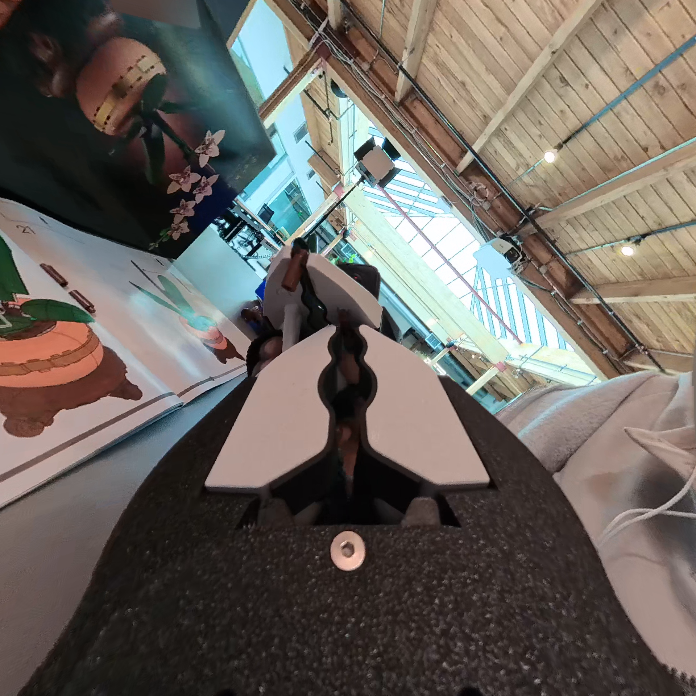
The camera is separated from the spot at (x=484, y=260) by 400.0 cm.
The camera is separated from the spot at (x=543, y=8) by 224.4 cm.
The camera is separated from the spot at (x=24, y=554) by 8.5 cm.
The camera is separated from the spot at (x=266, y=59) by 433.2 cm.
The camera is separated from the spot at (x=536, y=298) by 420.8 cm.
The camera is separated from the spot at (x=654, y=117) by 223.6 cm.
